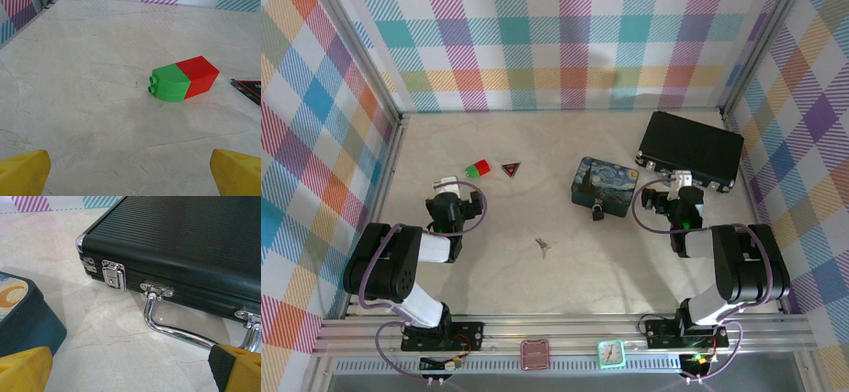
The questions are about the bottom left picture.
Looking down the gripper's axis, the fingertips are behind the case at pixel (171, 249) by 3.4 inches.
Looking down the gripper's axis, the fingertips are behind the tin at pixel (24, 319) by 1.1 inches.
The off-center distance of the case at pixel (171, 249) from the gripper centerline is 1.5 inches right.
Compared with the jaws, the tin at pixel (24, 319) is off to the left.
